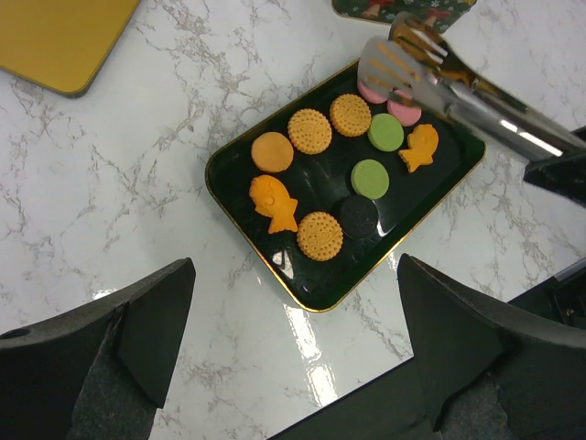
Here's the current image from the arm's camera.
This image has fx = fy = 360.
Input: To slide the orange fish cookie at pixel (269, 194) away from the black round cookie at pixel (359, 213), which way should I push it, right or left, from the camera's view?
Output: left
Input: If I put my fingers on the left side of the orange fish cookie at pixel (269, 194), from the camera's view, are they between the orange fish cookie at pixel (269, 194) and the black round cookie at pixel (359, 213)?
Output: no
